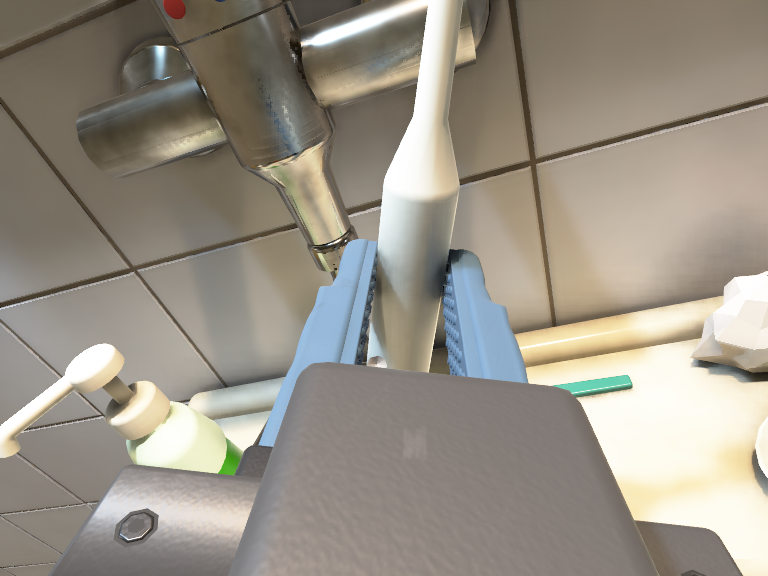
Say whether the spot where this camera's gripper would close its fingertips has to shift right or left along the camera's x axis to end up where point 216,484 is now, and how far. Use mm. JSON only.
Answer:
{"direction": "left", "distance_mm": 32}

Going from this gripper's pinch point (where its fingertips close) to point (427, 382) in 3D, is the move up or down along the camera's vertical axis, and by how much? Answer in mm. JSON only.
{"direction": "down", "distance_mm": 18}

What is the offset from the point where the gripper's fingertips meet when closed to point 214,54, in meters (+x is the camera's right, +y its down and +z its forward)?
(-0.074, -0.081, 0.006)

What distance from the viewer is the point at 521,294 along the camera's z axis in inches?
13.82

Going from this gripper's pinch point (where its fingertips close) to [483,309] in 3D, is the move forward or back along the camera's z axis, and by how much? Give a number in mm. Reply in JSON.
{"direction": "back", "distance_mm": 42}

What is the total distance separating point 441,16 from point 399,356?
4.32 inches

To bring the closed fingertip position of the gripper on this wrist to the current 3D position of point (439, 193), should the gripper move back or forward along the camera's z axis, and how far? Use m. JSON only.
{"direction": "back", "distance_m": 0.033}

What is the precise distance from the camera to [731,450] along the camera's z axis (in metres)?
0.27

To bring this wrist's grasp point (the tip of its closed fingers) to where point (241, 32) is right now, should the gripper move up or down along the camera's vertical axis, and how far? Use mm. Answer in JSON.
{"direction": "up", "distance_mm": 87}

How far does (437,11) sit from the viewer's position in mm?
114

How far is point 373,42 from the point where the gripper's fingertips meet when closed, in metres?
0.09

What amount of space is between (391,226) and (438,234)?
0.01 m

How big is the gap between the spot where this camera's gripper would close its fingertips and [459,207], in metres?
0.15

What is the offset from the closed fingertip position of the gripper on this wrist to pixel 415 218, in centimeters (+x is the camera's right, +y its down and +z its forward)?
(0.0, -1.3, -2.9)

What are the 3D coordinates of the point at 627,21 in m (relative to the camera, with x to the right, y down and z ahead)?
(0.126, -0.138, 0.238)

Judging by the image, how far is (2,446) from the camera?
0.19 meters

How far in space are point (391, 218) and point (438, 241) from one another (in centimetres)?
1.7

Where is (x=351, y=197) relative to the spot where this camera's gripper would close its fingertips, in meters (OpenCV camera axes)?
(-0.032, -0.053, 0.141)

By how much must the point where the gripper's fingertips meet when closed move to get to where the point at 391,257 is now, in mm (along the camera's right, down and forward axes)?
(-7, -2, -18)

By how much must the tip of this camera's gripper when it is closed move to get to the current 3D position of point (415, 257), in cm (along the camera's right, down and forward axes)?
(0.0, -0.1, -2.2)
